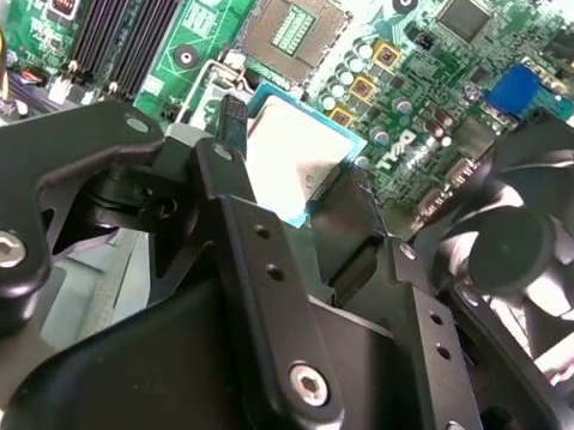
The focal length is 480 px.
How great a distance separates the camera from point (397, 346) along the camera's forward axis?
9.6cm

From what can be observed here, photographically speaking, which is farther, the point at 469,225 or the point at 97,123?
the point at 469,225

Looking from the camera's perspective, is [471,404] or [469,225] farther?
[469,225]

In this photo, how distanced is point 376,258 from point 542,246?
79mm

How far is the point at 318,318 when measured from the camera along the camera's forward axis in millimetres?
92

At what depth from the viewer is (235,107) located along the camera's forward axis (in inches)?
5.65

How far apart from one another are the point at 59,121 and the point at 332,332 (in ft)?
0.226

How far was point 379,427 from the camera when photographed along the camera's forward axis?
3.03 inches

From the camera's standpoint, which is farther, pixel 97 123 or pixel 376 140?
pixel 376 140

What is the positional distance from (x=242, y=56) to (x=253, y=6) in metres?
0.023

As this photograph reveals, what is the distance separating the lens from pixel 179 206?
112 millimetres

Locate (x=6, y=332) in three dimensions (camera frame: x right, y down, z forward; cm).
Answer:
(-4.0, 1.7, 6.5)

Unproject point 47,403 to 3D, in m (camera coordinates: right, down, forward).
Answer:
(-0.028, 0.022, 0.053)

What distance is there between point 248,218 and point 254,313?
0.082 feet

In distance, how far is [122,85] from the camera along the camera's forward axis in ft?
0.758

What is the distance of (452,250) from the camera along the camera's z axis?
0.728 ft

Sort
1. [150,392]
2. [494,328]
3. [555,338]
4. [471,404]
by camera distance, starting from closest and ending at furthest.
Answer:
[150,392], [471,404], [494,328], [555,338]

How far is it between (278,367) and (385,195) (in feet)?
0.747

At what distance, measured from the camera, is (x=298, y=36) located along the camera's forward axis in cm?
23.0

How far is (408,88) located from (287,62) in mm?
64

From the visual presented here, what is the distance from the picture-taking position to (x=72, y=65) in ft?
0.731

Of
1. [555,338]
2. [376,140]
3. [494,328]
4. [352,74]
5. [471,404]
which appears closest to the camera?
[471,404]

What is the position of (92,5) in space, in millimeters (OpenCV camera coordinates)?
(-87, -94, 210)
